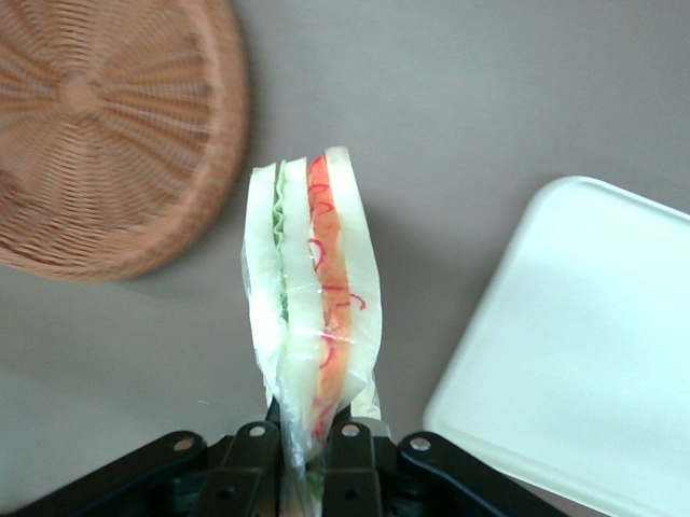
What's the depth to pixel (182, 422)? (Unit: cm) Answer in a sentence.
It's 43.3 centimeters away.
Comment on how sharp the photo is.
The image is somewhat soft and slightly blurry throughout, with little fine detail.
Work out which of the basket at (109, 129) and the sandwich at (313, 302) is closer to the camera. Tell me briefly.
Looks like the sandwich.
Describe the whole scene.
A black gripper at the bottom holds a sandwich in clear plastic wrap above a plain grey surface. A round brown woven basket sits at the upper left, and a white tray with rounded corners lies at the right. Both are partly cut off by the edges of the photo.
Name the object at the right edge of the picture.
A white tray
